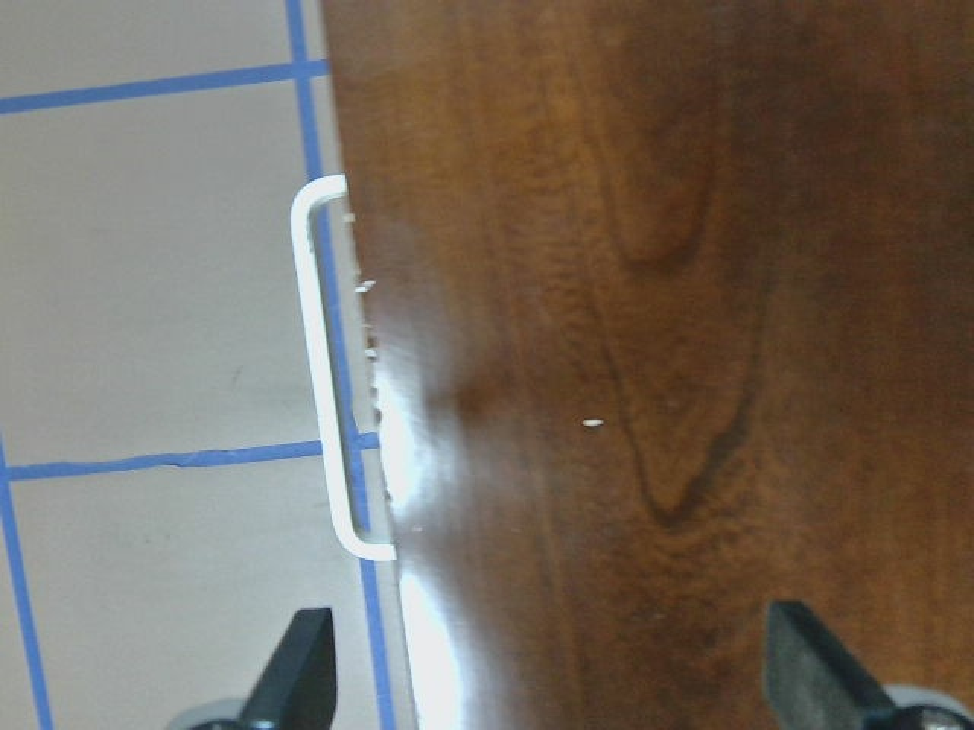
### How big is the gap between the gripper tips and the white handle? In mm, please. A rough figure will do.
~219 millimeters.

